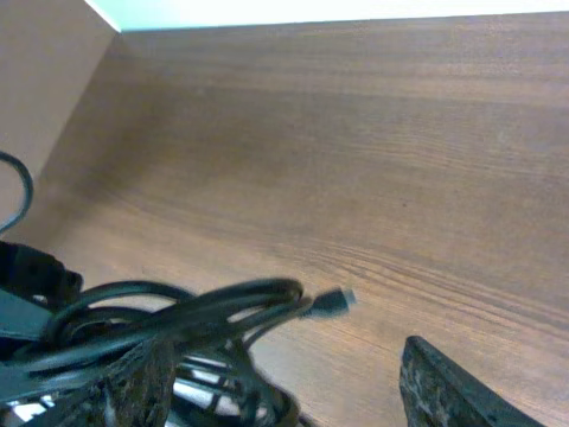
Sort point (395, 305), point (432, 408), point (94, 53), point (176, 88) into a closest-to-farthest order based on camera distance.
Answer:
1. point (432, 408)
2. point (395, 305)
3. point (176, 88)
4. point (94, 53)

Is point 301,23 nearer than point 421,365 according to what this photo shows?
No

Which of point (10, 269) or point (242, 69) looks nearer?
point (10, 269)

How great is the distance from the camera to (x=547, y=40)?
0.49 metres

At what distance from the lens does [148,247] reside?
2.154 feet

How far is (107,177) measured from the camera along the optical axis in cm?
77.3

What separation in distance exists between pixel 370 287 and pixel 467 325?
115 millimetres

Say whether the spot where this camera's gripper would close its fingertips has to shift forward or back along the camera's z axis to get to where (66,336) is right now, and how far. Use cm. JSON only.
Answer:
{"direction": "forward", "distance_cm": 8.0}

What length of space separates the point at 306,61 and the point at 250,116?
0.14 m

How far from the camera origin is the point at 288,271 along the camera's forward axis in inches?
20.88

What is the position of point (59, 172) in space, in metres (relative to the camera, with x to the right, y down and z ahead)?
(-0.494, -0.090, 0.849)

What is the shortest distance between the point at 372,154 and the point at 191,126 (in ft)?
1.18

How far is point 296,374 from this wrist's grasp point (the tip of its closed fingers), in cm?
41.4

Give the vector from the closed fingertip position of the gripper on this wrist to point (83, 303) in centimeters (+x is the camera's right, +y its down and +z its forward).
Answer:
(-9.7, 0.8, 8.8)

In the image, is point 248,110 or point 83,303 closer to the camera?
point 83,303

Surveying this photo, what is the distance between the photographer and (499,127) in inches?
18.91

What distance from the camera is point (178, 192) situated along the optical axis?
26.55 inches

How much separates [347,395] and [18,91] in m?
0.88

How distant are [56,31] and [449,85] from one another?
841 mm

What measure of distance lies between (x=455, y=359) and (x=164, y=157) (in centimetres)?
58.0

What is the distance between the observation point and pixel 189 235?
0.63m

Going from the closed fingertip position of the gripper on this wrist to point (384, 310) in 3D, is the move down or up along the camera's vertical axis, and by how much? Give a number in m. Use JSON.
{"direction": "down", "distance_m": 0.081}

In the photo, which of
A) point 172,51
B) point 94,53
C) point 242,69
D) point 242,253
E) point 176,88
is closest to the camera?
point 242,253

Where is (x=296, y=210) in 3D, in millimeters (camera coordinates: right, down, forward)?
(18, -4, 561)

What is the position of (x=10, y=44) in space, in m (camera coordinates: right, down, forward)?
(-0.563, -0.347, 0.790)

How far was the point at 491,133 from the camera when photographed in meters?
0.48

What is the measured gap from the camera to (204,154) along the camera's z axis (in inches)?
26.88
